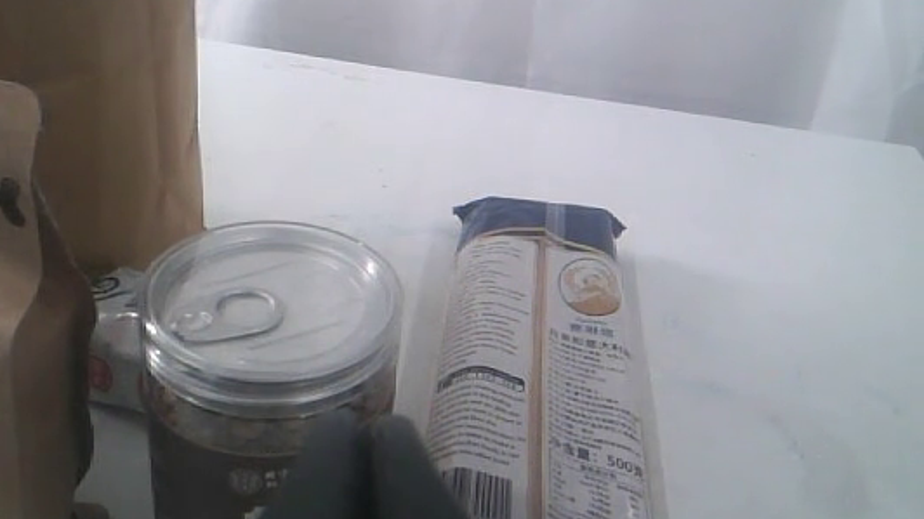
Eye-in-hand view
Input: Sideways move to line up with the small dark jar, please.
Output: 1.0 inches left
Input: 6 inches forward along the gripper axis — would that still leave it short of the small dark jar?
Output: Nope
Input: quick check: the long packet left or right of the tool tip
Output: Right
